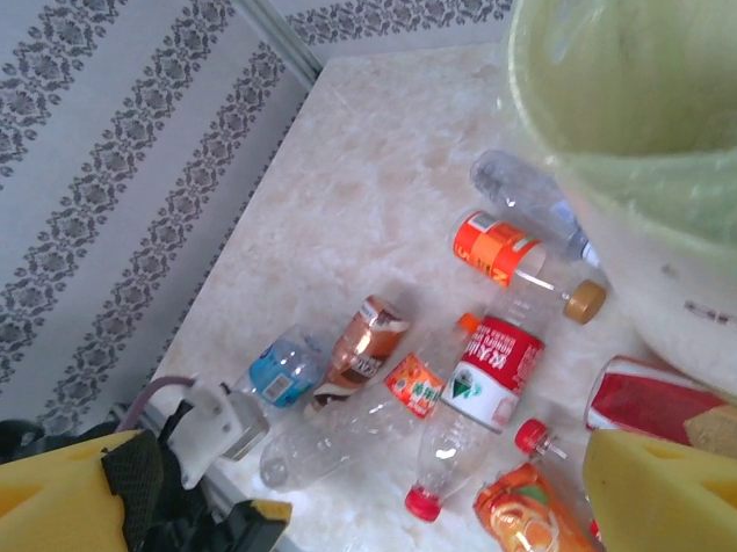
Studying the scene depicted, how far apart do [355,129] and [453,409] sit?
505mm

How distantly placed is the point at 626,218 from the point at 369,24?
2.323ft

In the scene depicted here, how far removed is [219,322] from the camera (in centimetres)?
73.0

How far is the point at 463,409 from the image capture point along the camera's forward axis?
396mm

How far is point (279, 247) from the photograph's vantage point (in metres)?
0.727

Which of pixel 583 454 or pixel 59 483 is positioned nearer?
pixel 59 483

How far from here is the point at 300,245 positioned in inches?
27.62

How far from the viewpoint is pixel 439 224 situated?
57.3 centimetres

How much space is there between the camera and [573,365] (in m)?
0.421

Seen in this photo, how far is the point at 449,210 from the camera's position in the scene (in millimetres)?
574

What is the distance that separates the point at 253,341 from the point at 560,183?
22.06 inches

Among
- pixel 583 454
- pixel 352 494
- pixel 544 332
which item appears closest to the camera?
pixel 583 454

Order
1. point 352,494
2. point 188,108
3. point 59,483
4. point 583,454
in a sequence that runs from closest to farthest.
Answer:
point 59,483, point 583,454, point 352,494, point 188,108

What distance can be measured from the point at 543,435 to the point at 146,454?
35.4 cm

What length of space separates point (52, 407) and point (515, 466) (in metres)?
0.714

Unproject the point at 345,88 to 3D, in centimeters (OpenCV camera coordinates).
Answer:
(-4.1, -33.2, 81.1)

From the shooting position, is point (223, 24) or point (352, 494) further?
point (223, 24)

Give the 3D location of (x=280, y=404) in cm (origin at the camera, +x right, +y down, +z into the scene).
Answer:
(-10.4, 15.2, 53.9)

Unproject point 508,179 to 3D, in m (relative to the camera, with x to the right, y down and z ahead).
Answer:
(0.151, -0.104, 0.490)

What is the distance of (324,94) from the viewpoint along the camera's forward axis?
2.748 feet

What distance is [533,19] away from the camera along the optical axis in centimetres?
22.1

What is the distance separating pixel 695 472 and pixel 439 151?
590 mm
